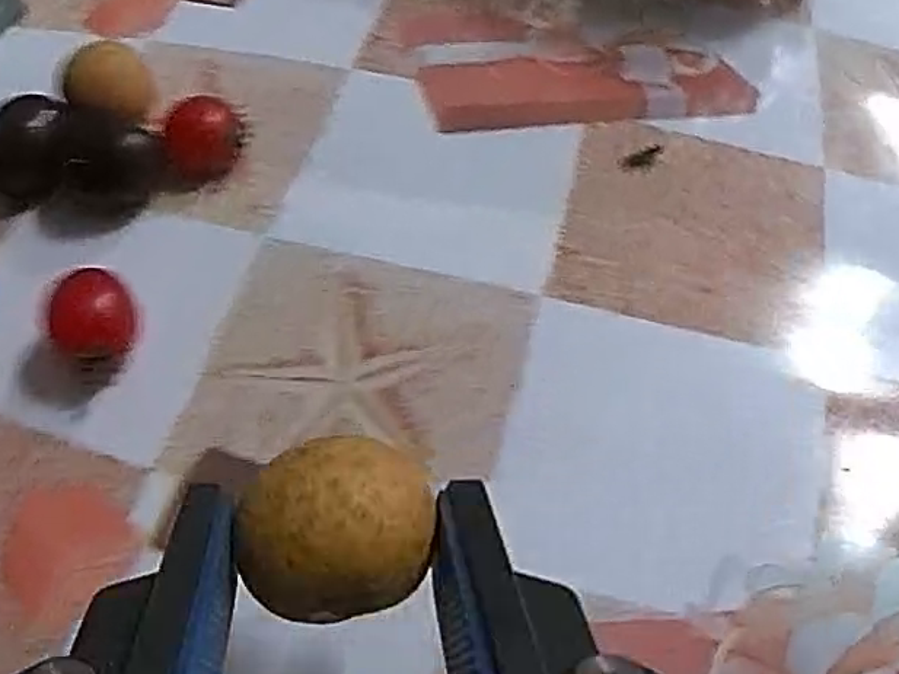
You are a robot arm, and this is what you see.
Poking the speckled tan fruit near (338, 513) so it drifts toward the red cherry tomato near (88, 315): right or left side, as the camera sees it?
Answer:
Right.
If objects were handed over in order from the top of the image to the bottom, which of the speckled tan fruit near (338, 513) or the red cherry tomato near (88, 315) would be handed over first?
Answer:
The red cherry tomato.
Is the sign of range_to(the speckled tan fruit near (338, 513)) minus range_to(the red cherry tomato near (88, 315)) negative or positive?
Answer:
Negative.
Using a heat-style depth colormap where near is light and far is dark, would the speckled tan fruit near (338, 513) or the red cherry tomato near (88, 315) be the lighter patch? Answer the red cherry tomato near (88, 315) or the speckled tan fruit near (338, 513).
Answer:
The speckled tan fruit.
